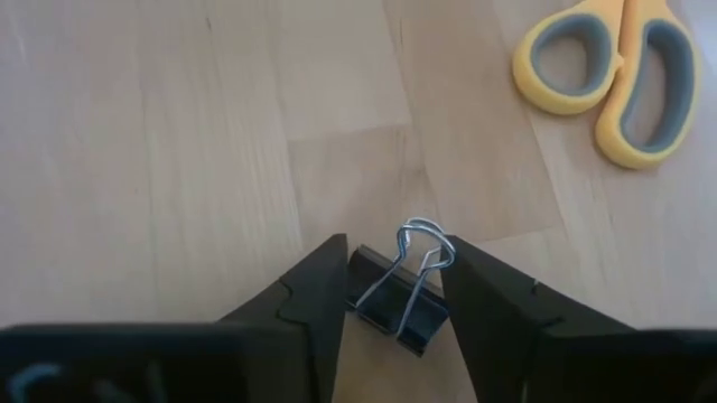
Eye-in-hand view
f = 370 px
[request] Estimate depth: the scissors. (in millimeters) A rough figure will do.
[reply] 146 mm
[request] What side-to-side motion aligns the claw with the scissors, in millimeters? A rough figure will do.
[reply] Right by 95 mm
